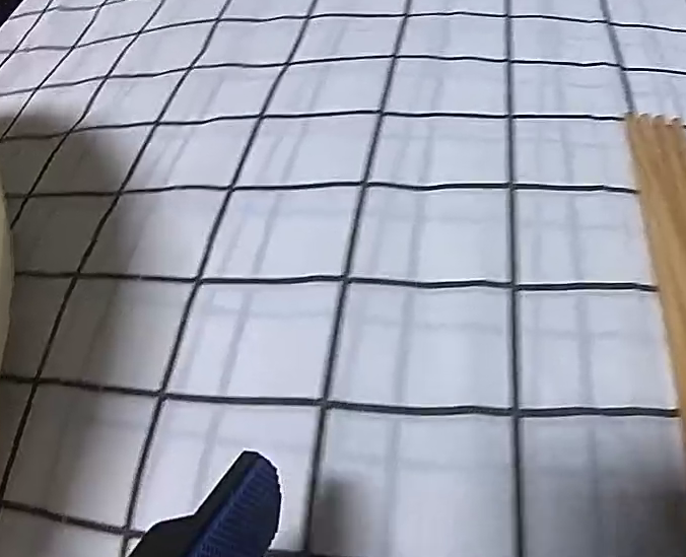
Query: What's the z-distance of the spot at <456, 187> from the camera? Roughly is fine.
Result: The camera is 19 centimetres from the spot at <456, 187>.
Query: What's the z-distance of the spot at <418, 191> from the camera? Roughly is fine.
Result: The camera is 20 centimetres from the spot at <418, 191>.
Query: What's the z-distance of the spot at <85, 187> from the camera? Roughly is fine.
Result: The camera is 23 centimetres from the spot at <85, 187>.
Query: What's the z-distance of the spot at <369, 515> from the camera? Roughly is fine.
Result: The camera is 13 centimetres from the spot at <369, 515>.
Query: What's the z-distance of the spot at <304, 494> from the camera? Roughly is fine.
Result: The camera is 14 centimetres from the spot at <304, 494>.
Query: What's the z-distance of the spot at <631, 82> from the camera? Roughly is fine.
Result: The camera is 22 centimetres from the spot at <631, 82>.
